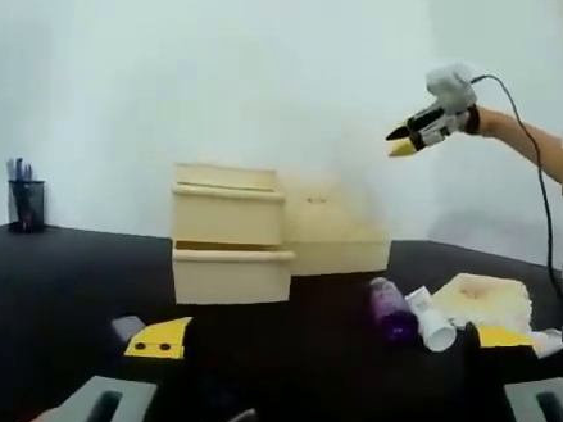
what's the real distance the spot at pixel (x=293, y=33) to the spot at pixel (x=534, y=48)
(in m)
about 0.653 m
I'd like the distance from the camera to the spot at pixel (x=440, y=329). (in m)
about 0.180 m
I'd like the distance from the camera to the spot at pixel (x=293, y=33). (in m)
about 0.575 m
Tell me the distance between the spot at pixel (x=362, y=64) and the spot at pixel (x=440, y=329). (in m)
about 0.687 m
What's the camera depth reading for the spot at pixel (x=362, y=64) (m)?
about 0.643 m
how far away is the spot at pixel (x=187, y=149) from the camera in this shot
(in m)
about 0.542 m
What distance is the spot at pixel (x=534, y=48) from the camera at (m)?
about 0.369 m
